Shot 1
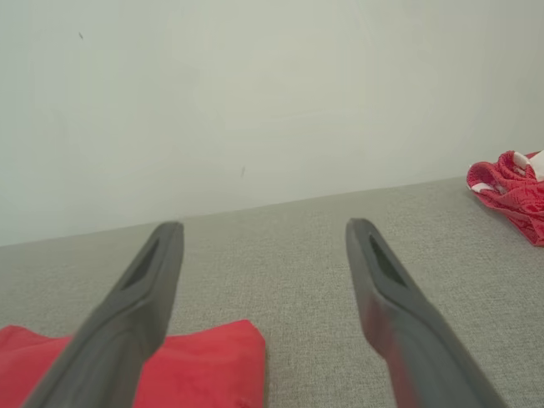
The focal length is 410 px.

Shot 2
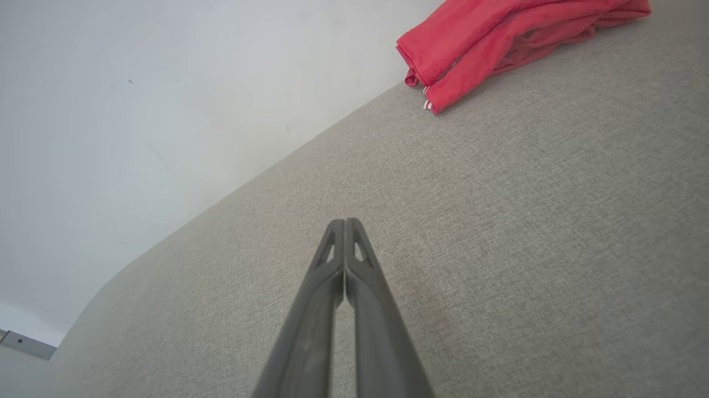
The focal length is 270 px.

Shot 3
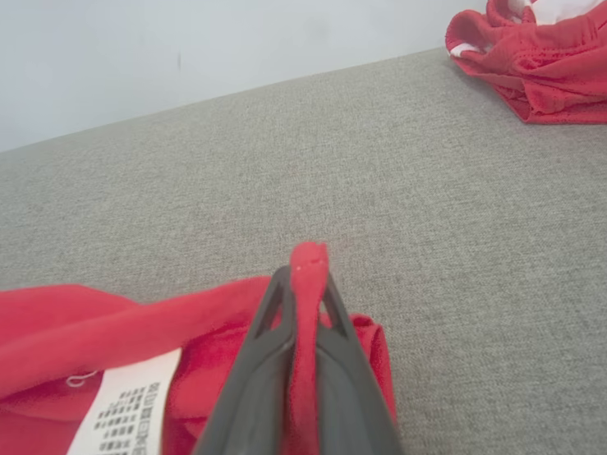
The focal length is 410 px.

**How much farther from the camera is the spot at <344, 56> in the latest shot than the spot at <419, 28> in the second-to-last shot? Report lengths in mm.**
202 mm

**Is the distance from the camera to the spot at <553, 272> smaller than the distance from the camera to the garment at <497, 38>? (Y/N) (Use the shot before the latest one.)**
Y

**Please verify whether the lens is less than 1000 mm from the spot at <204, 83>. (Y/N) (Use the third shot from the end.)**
Y

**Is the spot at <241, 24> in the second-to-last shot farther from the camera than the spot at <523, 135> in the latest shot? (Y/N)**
Y

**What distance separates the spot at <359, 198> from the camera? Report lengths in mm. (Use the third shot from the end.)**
475 mm

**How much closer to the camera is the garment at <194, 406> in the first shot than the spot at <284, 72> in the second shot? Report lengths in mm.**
341 mm

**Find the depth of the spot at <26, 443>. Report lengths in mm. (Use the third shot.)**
136 mm

